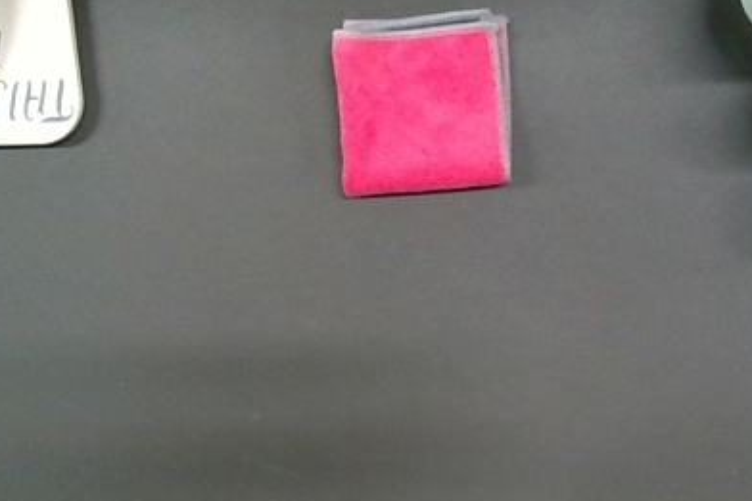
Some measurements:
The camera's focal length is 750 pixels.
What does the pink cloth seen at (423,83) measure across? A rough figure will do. ~5 inches.
